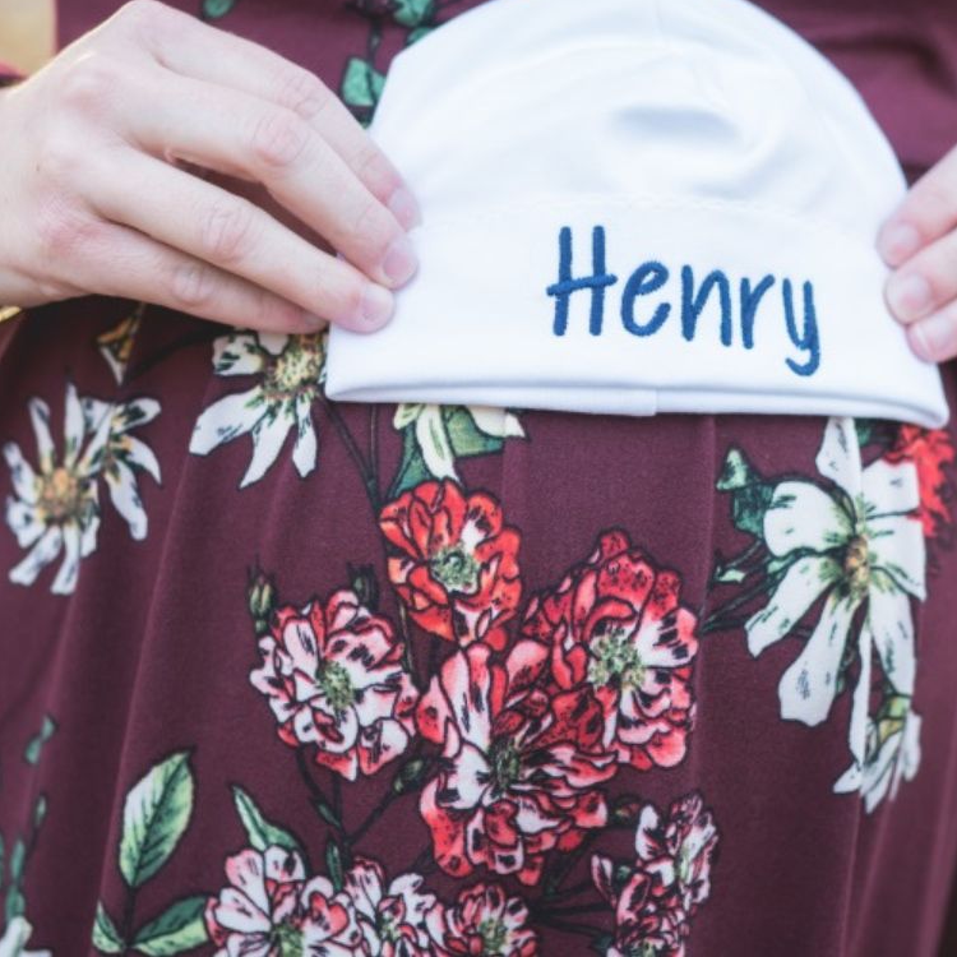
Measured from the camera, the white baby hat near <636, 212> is 601 millimetres away.
